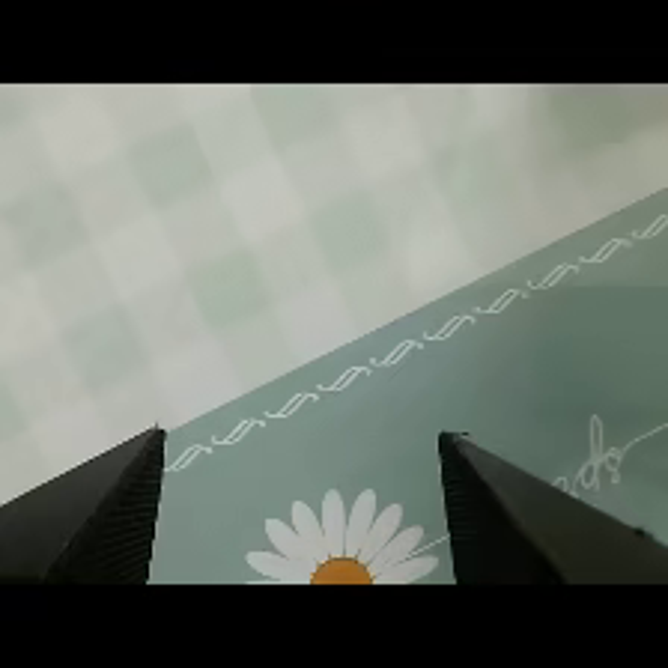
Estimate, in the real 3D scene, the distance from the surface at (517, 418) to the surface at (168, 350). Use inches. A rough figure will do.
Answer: Estimated: 8 inches.
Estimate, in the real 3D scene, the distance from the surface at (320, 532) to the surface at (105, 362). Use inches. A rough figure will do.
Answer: Estimated: 6 inches.
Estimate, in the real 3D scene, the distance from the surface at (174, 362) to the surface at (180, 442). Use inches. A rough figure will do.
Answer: Estimated: 2 inches.
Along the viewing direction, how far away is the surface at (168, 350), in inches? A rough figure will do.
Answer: 16 inches or so.
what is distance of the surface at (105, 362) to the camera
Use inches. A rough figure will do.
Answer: 16 inches from the camera.
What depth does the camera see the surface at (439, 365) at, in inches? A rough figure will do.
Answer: Somewhere near 17 inches.
